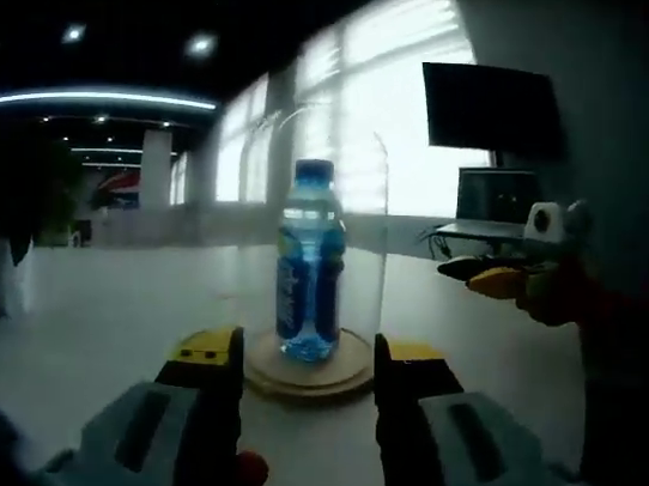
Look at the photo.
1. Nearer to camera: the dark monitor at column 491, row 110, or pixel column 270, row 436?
pixel column 270, row 436
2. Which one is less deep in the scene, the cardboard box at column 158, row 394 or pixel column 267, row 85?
I don't see any cardboard box in this image.
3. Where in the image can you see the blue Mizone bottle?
column 309, row 260
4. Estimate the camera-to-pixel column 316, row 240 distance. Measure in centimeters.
23.7 centimeters
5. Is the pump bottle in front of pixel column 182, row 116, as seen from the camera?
There isn't a pump bottle in this view.
